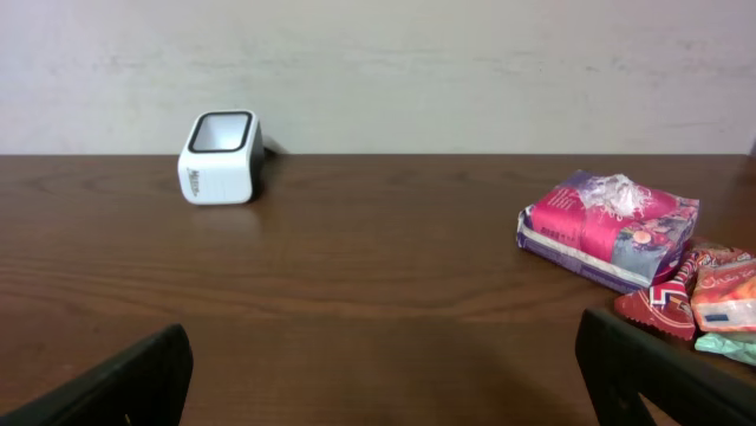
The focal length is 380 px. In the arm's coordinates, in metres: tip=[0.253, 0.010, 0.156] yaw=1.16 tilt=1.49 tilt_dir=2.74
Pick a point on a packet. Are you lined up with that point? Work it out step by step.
Packet: pixel (608, 230)
Going straight down, the gripper lands: below the picture
Gap right in the picture ≈ 0.199 m
Gap up in the picture ≈ 0.219 m
Picture right, in the arm's axes = (cos(yaw), sin(yaw)) = (cos(1.16), sin(1.16)) = (0.399, 0.917)
Picture up, in the arm's axes = (-sin(yaw), cos(yaw)) = (-0.917, 0.399)
Move = gap right × picture right + gap up × picture up = 0.199 × (0.399, 0.917) + 0.219 × (-0.917, 0.399) = (-0.121, 0.270) m
Target = tip + move = (0.253, 0.010) + (-0.121, 0.270) = (0.132, 0.280) m
Length of the move = √((-0.121)² + 0.270²) = 0.296 m
Lined up (within 0.02 m)? 0.296 ≥ 0.02, so no
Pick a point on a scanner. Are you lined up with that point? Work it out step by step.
Scanner: pixel (220, 157)
Going straight down, the gripper lands: below the picture
Gap right in the picture ≈ -0.191 m
Gap up in the picture ≈ 0.364 m
Picture right, in the arm's axes = (cos(yaw), sin(yaw)) = (cos(1.16), sin(1.16)) = (0.399, 0.917)
Picture up, in the arm's axes = (-sin(yaw), cos(yaw)) = (-0.917, 0.399)
Move = gap right × picture right + gap up × picture up = -0.191 × (0.399, 0.917) + 0.364 × (-0.917, 0.399) = (-0.410, -0.030) m
Target = tip + move = (0.253, 0.010) + (-0.410, -0.030) = (-0.157, -0.020) m
Length of the move = √((-0.410)² + (-0.030)²) = 0.411 m
Lined up (within 0.02 m)? 0.411 ≥ 0.02, so no
